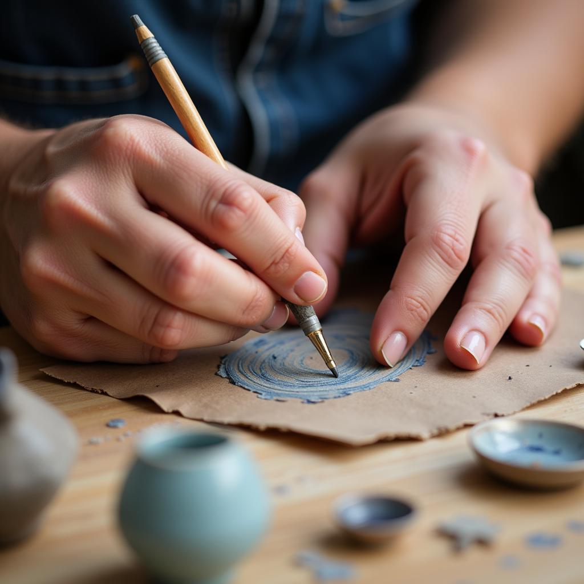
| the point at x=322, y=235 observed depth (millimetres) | 492 |
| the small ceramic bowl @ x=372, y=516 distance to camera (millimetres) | 311 |
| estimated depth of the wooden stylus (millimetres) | 414 |
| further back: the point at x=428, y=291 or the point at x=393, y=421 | point at x=428, y=291 |
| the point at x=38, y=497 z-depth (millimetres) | 302 |
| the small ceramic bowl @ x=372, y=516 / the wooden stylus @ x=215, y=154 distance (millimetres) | 169 |
